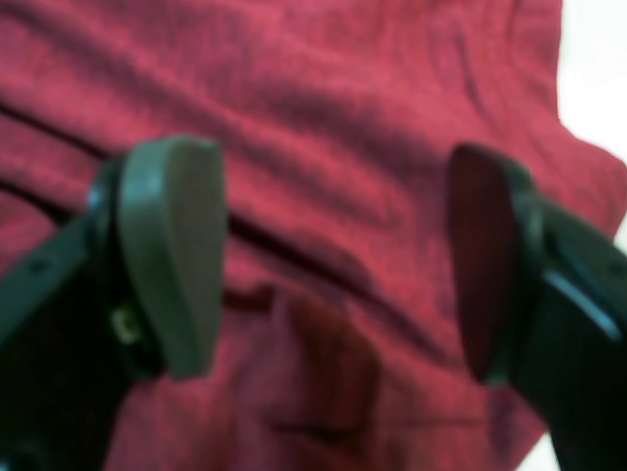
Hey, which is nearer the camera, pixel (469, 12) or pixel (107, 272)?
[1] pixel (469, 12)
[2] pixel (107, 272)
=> [2] pixel (107, 272)
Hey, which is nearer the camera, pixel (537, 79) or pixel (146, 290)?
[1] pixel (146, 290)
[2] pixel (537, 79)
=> [1] pixel (146, 290)
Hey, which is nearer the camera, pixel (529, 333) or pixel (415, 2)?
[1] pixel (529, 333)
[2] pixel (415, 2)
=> [1] pixel (529, 333)
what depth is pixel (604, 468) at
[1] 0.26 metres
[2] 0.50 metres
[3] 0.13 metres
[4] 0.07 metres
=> [4] 0.07 metres
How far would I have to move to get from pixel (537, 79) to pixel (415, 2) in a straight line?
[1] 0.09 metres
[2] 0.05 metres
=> [2] 0.05 metres
